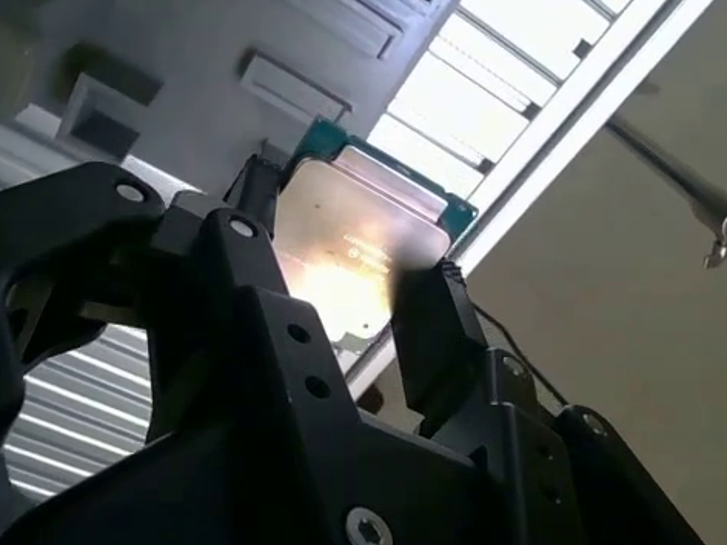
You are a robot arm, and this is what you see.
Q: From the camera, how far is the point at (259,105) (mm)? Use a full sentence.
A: Seen from the camera, the point at (259,105) lies at a depth of 320 mm.
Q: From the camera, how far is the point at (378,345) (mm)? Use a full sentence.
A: Seen from the camera, the point at (378,345) lies at a depth of 430 mm.
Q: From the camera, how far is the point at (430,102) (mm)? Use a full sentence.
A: Seen from the camera, the point at (430,102) lies at a depth of 335 mm.
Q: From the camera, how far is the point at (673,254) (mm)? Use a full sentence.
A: Seen from the camera, the point at (673,254) lies at a depth of 1426 mm.
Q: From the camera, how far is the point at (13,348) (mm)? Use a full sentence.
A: Seen from the camera, the point at (13,348) lies at a depth of 66 mm.
